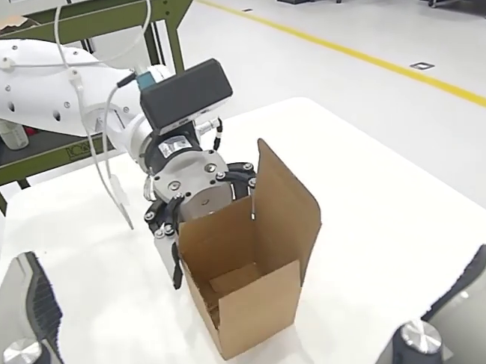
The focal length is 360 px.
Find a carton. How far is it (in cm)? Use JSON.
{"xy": [245, 254], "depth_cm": 39.2}
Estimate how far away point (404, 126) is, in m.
1.75
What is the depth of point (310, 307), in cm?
37.2
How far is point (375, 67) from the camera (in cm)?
233.0
